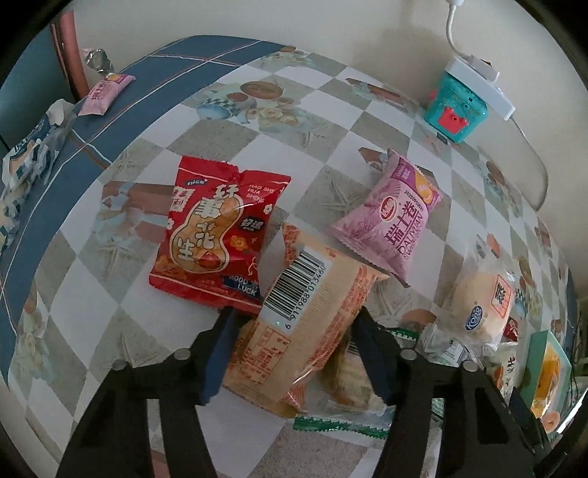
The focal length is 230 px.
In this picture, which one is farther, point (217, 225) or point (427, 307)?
point (427, 307)

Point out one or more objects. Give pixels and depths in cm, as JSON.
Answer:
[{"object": "red peanut bag", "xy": [217, 235], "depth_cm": 11.3}, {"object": "orange biscuit packet", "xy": [312, 324], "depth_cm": 9.7}, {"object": "checked worktop", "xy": [110, 294], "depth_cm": 11.9}, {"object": "pink Swiss roll pack", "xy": [393, 224], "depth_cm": 13.2}]

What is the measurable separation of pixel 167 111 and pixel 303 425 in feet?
0.99

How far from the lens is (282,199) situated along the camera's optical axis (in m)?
0.16

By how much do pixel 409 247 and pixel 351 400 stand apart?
0.330 ft

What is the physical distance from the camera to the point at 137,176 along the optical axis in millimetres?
154

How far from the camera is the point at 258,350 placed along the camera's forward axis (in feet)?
0.31

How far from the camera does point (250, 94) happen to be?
0.686 feet

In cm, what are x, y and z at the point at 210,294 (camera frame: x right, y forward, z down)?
(-4.8, 12.4, 2.4)

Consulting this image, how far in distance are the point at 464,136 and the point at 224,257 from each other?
1.203 ft

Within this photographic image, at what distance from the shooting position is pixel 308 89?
22.8 centimetres

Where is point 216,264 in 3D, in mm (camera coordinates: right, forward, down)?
(-40, 114, 6)

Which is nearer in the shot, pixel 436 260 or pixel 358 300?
pixel 358 300

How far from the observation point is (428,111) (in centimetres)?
24.4

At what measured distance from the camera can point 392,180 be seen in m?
0.14

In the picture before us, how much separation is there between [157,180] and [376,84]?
13.49 inches

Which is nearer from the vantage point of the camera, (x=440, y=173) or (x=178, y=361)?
(x=178, y=361)

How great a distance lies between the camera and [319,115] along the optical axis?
0.21 metres
